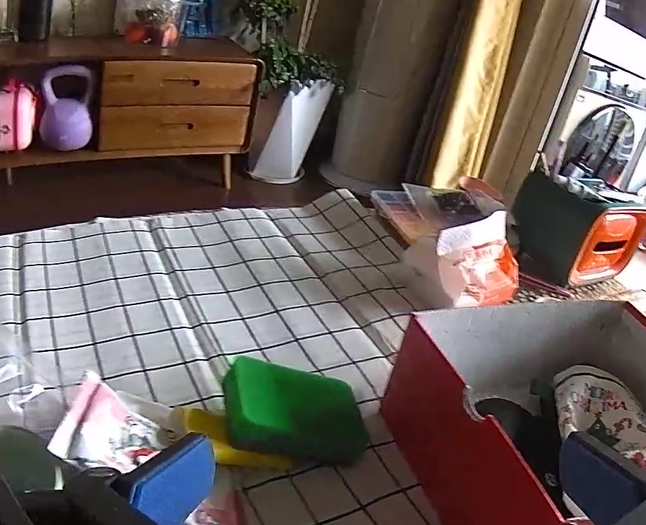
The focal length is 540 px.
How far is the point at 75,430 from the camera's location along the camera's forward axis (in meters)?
0.283

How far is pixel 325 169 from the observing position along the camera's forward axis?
82.38 inches

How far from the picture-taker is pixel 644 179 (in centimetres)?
255.6

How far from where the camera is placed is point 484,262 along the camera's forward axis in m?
0.592

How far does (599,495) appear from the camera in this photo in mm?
103

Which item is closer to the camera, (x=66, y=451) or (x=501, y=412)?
(x=66, y=451)

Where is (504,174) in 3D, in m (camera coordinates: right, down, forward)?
(0.661, -0.332, 1.902)

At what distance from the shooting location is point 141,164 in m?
1.836

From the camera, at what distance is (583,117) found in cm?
191.9

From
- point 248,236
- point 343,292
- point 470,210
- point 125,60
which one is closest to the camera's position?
point 343,292

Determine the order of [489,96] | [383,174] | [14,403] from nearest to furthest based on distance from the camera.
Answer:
[14,403] → [489,96] → [383,174]

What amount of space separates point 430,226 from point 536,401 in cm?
28.7

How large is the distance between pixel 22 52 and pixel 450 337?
1.595 m

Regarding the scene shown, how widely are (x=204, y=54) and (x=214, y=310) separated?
130.9 cm

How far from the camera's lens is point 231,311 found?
1.775 ft

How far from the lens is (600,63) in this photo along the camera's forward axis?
181.0 centimetres

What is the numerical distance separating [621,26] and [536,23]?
0.491m

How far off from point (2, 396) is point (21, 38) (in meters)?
1.570

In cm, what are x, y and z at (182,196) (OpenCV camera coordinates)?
(-46.8, -22.2, 175.1)

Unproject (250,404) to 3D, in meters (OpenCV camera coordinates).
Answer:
(-0.051, 0.096, 0.361)

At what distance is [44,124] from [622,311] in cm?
161.0

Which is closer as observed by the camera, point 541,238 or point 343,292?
point 343,292

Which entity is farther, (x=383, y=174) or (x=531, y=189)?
(x=383, y=174)
